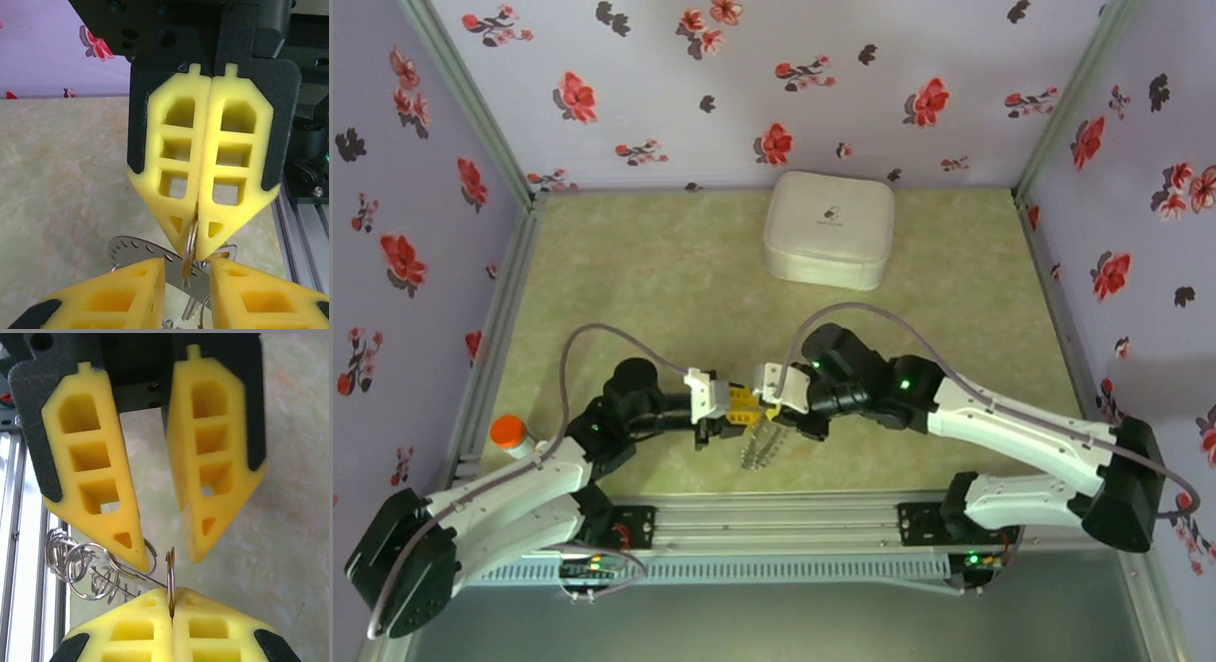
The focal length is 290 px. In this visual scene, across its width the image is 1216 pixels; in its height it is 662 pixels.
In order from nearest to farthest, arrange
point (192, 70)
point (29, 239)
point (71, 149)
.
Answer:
point (192, 70) → point (29, 239) → point (71, 149)

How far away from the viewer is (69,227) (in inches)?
14.35

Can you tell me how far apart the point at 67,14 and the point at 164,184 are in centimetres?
70.4

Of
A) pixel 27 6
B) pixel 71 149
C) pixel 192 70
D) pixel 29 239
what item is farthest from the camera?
pixel 27 6

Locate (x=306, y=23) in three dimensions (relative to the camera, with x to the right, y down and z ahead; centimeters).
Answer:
(5.4, -5.3, 10.4)

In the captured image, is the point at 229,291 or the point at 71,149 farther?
the point at 71,149

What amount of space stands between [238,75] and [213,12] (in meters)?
0.022

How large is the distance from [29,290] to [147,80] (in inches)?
11.40

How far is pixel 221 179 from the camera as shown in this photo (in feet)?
0.311

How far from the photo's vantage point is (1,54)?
748 mm

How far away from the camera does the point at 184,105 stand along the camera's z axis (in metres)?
0.094

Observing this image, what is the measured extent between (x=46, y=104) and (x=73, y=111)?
0.094m

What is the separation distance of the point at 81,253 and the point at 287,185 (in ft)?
0.894

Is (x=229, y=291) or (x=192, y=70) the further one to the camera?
(x=192, y=70)

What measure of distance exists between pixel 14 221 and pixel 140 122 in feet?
1.167

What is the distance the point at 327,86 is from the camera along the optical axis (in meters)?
0.120

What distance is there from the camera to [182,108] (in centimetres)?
9.6

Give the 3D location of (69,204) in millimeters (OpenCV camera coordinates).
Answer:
(-130, 55, 399)

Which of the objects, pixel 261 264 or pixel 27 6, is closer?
pixel 261 264

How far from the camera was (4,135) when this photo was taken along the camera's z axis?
59.0cm

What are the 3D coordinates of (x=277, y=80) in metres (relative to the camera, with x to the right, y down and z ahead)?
(0.034, -0.025, 0.082)

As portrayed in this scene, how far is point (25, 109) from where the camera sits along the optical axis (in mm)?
696

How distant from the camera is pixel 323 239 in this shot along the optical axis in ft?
1.011
